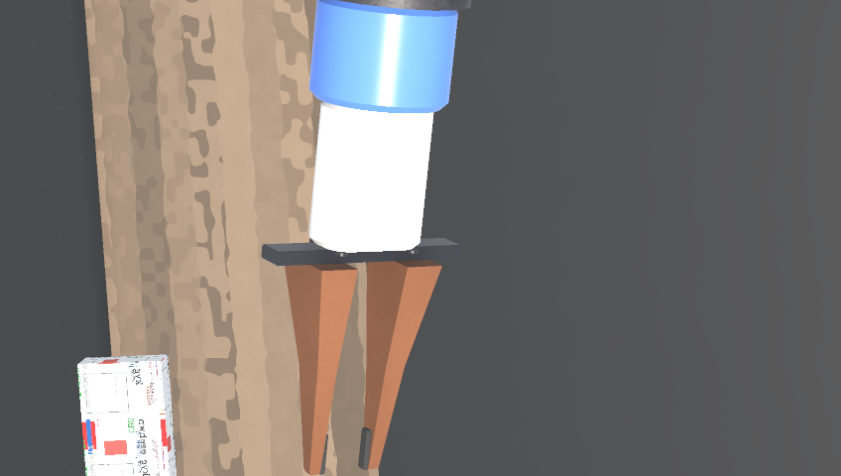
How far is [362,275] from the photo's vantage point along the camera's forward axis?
13.324 ft

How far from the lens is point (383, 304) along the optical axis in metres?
0.913

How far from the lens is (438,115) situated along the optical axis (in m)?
1.012

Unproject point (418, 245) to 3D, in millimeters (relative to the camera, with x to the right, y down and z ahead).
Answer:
(-1, 3, 911)

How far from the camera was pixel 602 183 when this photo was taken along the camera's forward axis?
0.974 meters

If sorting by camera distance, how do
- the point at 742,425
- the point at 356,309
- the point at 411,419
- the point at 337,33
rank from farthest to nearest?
the point at 356,309, the point at 411,419, the point at 742,425, the point at 337,33

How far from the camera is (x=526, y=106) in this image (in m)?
0.988

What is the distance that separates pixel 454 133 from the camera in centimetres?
100.9

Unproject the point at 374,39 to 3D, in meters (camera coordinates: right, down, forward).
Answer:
(-0.018, -0.078, 0.855)

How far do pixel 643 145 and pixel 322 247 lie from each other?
0.162 m

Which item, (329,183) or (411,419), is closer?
(329,183)

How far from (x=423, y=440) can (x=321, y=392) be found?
15.3 centimetres

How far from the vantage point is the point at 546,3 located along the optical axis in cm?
97.5

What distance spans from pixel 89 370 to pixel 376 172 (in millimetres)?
1534

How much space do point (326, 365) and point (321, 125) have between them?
0.099 metres

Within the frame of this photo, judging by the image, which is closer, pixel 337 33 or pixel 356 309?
pixel 337 33

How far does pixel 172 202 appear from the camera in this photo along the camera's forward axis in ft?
14.240

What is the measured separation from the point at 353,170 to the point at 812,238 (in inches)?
7.95

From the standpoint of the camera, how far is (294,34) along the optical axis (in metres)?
4.080

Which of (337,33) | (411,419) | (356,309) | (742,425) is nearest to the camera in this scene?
(337,33)

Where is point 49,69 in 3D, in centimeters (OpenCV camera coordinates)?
(-73.9, -33.5, 434.4)

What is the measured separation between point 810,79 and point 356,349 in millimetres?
3205
